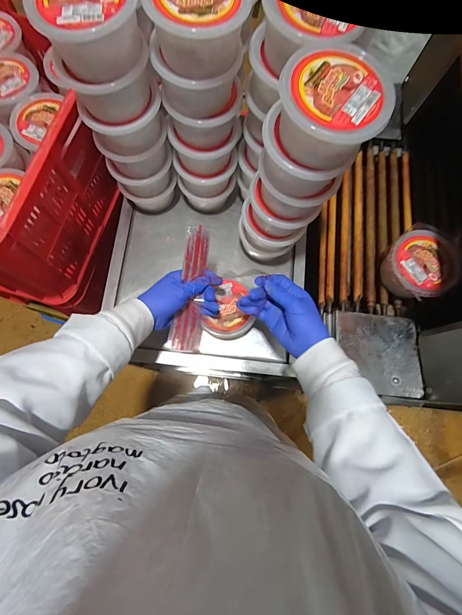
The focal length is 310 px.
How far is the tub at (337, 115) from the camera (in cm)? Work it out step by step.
Opposite edges: (325, 44), (325, 170)
Real span ≈ 14.0 cm
Span in the image = 170 − 44 = 126 px
Depth = focal length × real span / span in the image = 310 × 14.0 / 126 = 34.4 cm
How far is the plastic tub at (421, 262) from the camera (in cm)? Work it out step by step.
Opposite edges: (380, 264), (461, 264)
Real span ≈ 14.5 cm
Span in the image = 461 − 380 = 81 px
Depth = focal length × real span / span in the image = 310 × 14.5 / 81 = 55.5 cm
